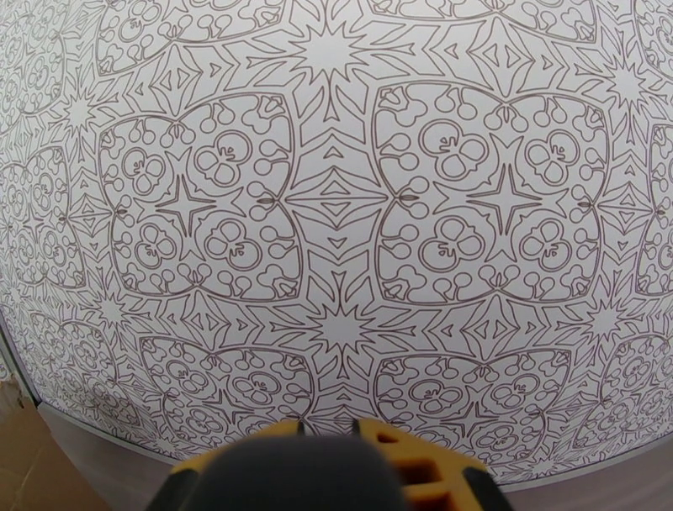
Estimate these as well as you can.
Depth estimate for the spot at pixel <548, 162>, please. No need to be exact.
The depth is 21 centimetres.
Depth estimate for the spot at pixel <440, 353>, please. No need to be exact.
The depth is 27 centimetres.
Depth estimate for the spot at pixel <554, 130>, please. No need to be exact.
The depth is 20 centimetres.
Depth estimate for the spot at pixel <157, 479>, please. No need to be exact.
The depth is 33 centimetres.
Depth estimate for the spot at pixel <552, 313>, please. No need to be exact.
The depth is 25 centimetres.
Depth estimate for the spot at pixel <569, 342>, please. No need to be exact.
The depth is 25 centimetres.
